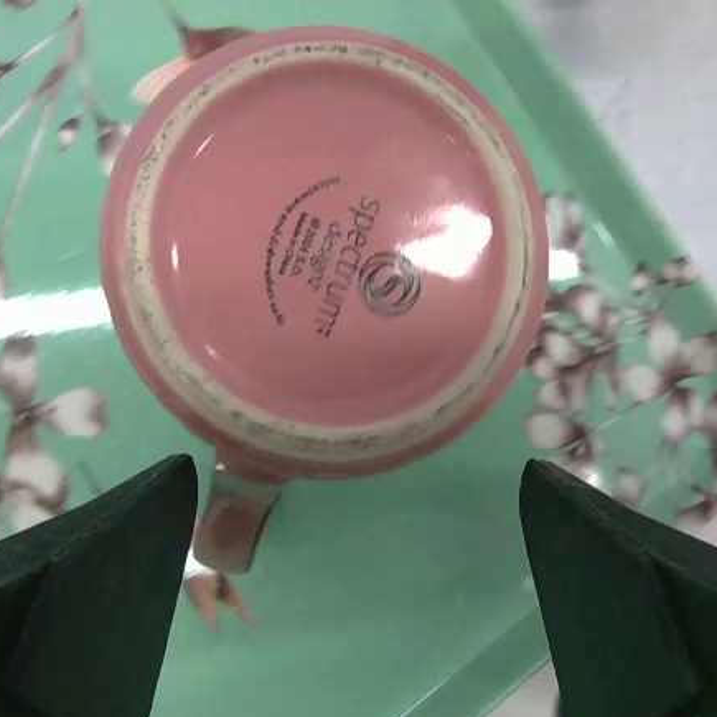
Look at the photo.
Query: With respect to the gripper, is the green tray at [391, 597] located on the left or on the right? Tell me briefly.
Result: Should be right.
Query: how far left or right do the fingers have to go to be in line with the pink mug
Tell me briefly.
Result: Roughly 0.5cm left.
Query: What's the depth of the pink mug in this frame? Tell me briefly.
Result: Around 11.7cm.
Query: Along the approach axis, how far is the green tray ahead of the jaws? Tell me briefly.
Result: Estimated 1.6cm.
